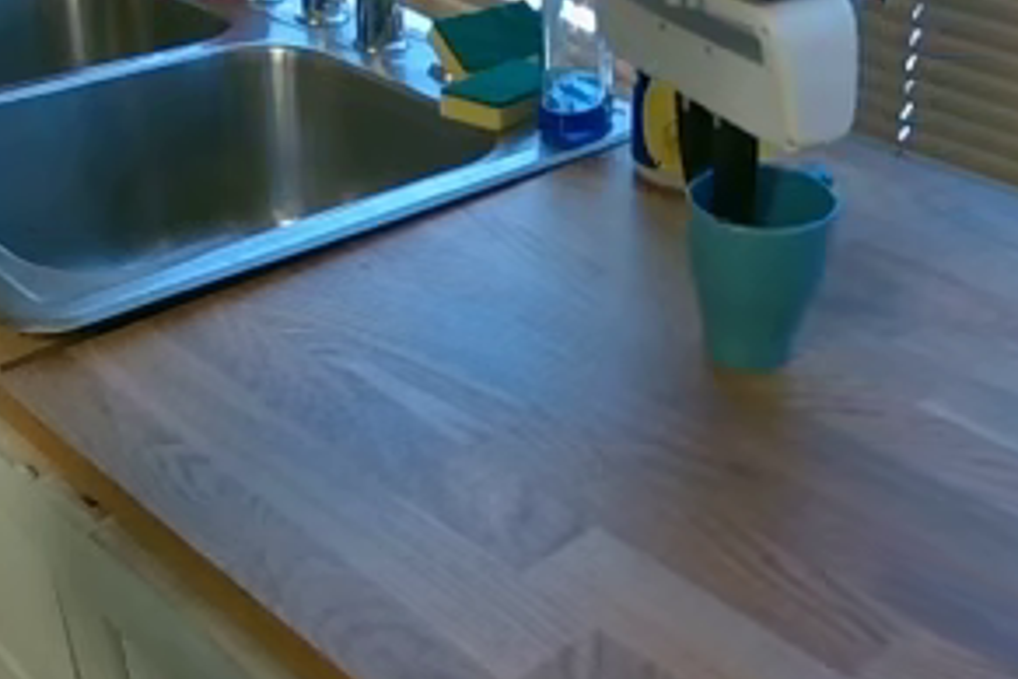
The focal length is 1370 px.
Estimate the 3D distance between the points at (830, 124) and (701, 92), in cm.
9.2
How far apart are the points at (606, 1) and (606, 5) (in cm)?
0.2
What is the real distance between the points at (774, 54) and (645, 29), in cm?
13.7
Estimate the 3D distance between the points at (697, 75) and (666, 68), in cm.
3.4
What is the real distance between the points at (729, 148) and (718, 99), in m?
0.033
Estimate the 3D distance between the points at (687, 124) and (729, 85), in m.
0.070
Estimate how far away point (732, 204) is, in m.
0.761
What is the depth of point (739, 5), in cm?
64.6
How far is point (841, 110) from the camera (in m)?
0.658
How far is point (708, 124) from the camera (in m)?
0.743
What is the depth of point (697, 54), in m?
0.714
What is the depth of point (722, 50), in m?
0.692
